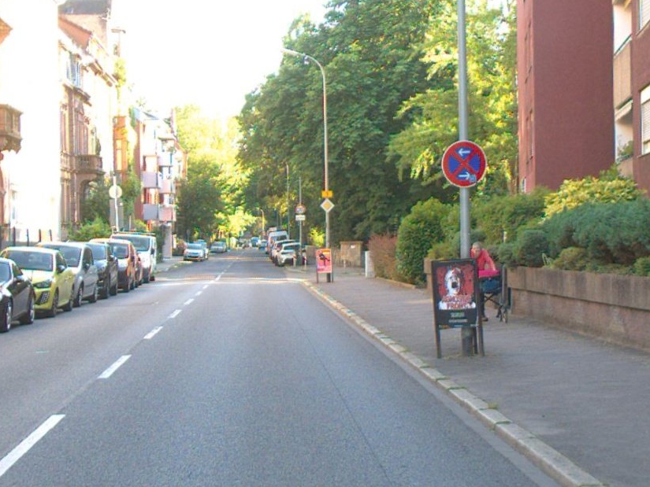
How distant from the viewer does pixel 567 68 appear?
39.9 meters

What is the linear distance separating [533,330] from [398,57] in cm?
5265

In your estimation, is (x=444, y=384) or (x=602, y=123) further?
(x=602, y=123)

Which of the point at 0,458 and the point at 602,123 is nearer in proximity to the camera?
the point at 0,458

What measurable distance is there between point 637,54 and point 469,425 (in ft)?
69.1

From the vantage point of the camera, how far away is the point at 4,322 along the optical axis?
22816 millimetres

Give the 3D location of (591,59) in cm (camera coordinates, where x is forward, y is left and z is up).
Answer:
(3986, -827, 546)

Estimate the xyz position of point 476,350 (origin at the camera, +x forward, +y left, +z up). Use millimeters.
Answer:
(17232, -2030, -1381)

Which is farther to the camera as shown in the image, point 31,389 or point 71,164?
point 71,164

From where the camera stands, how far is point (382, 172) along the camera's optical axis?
7205 centimetres

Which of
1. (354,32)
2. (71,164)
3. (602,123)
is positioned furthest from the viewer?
(354,32)

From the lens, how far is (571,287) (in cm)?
2028

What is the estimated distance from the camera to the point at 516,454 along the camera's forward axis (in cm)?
961

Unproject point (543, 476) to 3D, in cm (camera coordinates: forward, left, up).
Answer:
(868, -147, -150)

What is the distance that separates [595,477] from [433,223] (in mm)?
31919

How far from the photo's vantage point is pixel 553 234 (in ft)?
72.7

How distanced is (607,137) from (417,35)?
113ft

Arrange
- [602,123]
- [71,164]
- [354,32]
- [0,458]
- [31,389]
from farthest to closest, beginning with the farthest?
1. [354,32]
2. [71,164]
3. [602,123]
4. [31,389]
5. [0,458]

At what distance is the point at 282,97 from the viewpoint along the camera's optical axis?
245 ft

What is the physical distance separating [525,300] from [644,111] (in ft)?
27.8

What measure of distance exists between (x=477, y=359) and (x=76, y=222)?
55917 mm

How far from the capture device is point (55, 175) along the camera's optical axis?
60.9m

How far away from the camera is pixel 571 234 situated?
2104 centimetres
